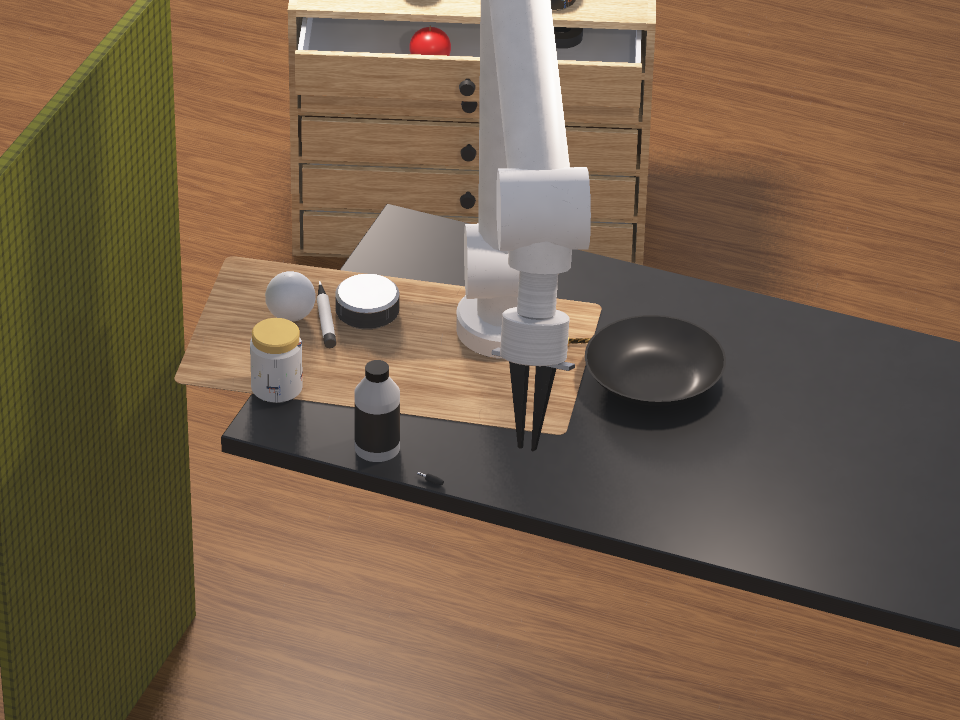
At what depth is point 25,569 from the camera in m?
5.103

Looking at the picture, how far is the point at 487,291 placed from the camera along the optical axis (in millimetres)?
4831

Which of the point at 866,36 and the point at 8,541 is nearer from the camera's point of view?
the point at 8,541

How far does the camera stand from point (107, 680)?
5.503 meters

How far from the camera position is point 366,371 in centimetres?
465.0

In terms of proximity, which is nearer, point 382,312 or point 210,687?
point 382,312

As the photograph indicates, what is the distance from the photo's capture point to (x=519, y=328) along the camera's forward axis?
4421 millimetres

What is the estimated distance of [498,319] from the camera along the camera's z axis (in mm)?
4873

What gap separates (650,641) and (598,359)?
102.0cm

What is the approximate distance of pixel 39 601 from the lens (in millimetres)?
5179

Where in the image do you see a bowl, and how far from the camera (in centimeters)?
(655, 359), 488.2 centimeters

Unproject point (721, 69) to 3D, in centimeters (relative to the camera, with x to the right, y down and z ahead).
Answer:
(45.7, -55.0, 704.1)

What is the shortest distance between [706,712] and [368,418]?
1182 millimetres

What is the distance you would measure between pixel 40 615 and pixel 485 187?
94.6 cm

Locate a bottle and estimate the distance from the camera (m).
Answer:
(377,414), 4.665 m

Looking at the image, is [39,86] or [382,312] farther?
[39,86]

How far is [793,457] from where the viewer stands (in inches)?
186.32

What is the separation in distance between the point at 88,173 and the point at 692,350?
84.3cm

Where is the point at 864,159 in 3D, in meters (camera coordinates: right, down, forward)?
(0.704, -0.367, 6.813)
